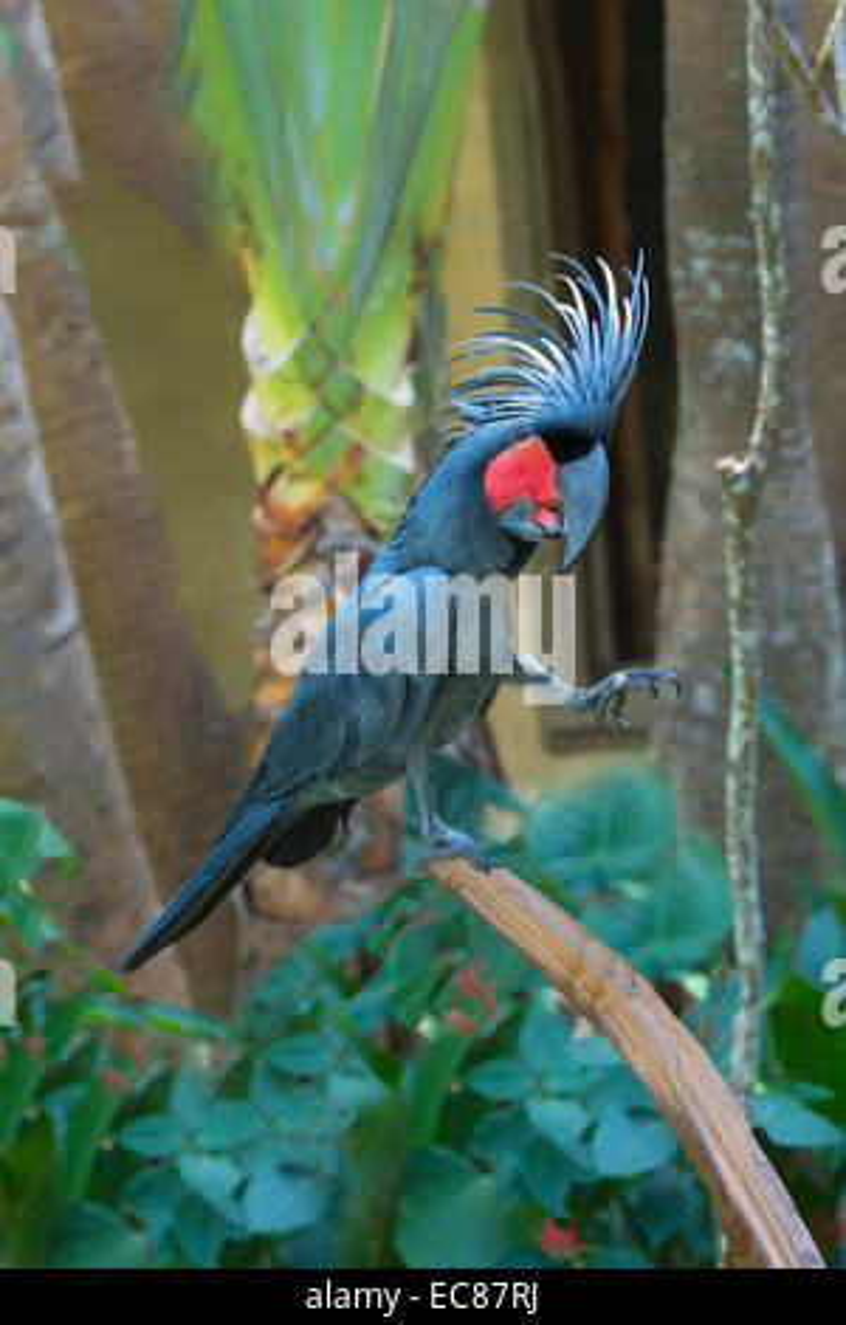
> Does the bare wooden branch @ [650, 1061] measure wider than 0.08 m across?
no
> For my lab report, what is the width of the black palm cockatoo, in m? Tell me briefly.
About 0.18 m.
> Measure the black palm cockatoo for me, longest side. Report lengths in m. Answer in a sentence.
My estimate is 0.54 m.
